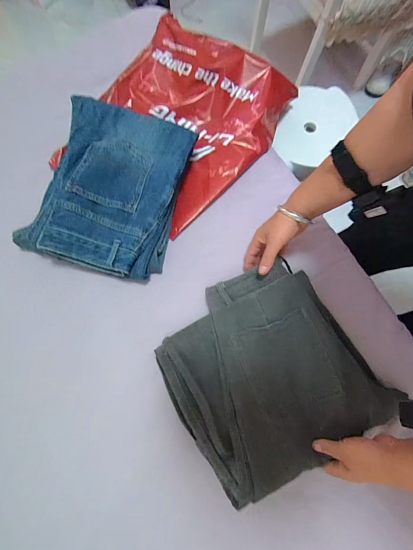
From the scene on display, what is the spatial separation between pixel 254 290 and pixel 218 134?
366 millimetres

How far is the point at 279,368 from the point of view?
0.458 meters

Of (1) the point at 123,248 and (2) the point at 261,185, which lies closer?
(1) the point at 123,248

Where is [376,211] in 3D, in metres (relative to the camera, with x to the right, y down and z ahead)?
(0.235, -0.088, 0.362)

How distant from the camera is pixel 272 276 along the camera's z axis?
1.590 feet

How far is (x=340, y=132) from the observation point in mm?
665

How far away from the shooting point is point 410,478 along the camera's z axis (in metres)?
0.326

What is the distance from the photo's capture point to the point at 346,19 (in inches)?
32.67

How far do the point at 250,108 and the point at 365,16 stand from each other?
65.6 cm

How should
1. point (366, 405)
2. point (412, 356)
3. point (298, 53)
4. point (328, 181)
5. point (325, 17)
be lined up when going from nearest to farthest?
1. point (328, 181)
2. point (366, 405)
3. point (412, 356)
4. point (325, 17)
5. point (298, 53)

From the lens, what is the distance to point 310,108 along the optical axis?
2.181ft

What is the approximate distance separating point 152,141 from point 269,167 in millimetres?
265

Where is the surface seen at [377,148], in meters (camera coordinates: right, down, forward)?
(0.213, -0.157, 0.325)

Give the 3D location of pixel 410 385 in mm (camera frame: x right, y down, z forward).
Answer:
(375, 203, 481)

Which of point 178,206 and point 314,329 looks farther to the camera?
point 178,206

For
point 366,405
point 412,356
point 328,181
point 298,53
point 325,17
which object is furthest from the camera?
point 298,53

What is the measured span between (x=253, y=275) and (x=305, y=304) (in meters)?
0.106

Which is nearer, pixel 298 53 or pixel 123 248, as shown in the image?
pixel 123 248

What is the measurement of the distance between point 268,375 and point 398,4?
122.9 cm

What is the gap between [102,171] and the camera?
51.0cm

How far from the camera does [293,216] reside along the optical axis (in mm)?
421

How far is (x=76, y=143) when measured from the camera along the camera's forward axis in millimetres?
500

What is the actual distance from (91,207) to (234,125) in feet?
1.167
